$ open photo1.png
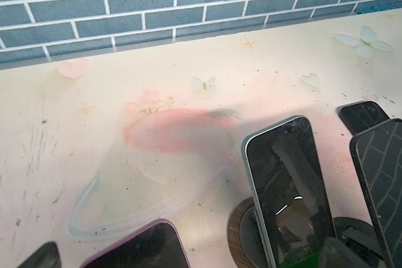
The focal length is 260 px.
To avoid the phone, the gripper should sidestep left.
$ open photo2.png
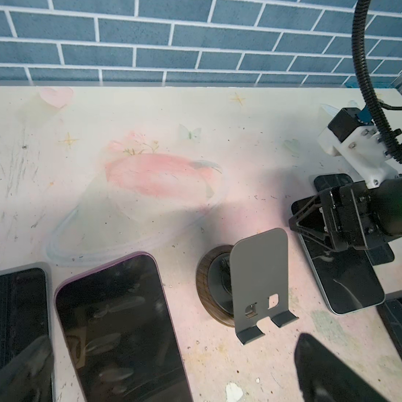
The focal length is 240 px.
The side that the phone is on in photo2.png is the left.
